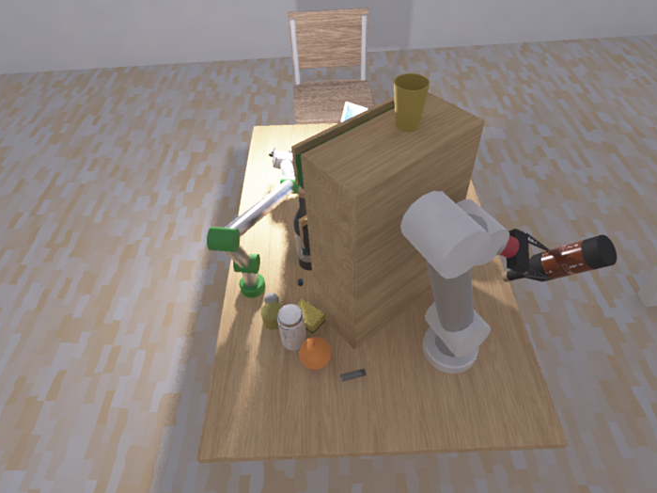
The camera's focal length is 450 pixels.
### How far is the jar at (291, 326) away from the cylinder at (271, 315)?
0.13 m

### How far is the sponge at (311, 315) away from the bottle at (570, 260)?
0.68 m

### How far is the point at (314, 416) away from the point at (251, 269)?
0.43 m

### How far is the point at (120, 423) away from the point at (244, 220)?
1.14 m

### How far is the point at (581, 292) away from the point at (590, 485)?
0.87 m

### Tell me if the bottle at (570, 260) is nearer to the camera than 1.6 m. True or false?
True

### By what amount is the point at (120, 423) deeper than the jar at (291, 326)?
0.63 m

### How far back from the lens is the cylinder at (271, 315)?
1.27 m

